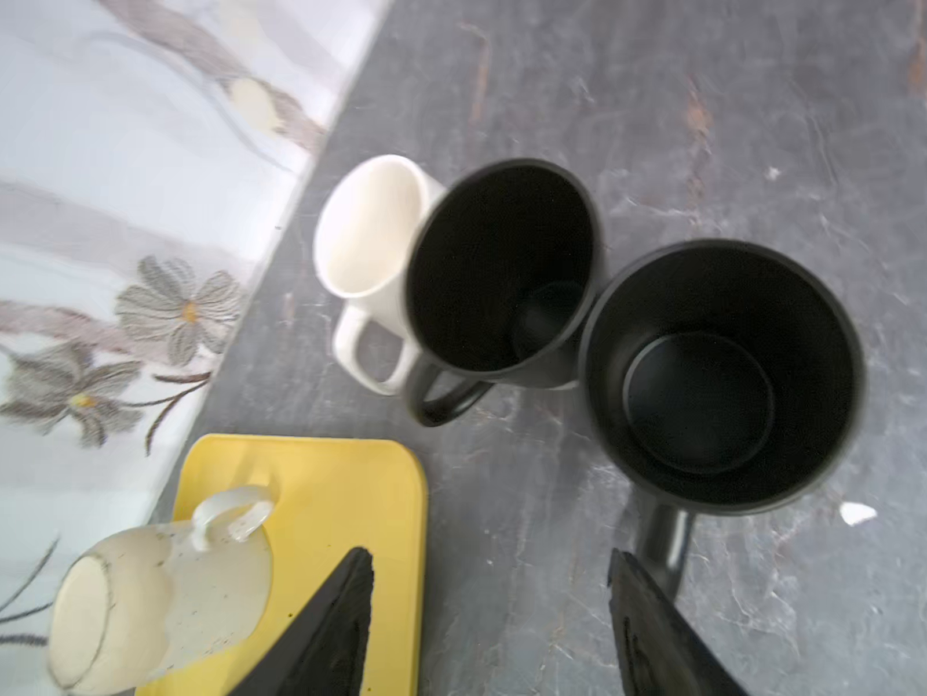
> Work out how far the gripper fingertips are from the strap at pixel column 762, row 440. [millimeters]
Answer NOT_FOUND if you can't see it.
NOT_FOUND
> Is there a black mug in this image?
Yep.
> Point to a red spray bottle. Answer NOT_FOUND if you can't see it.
NOT_FOUND
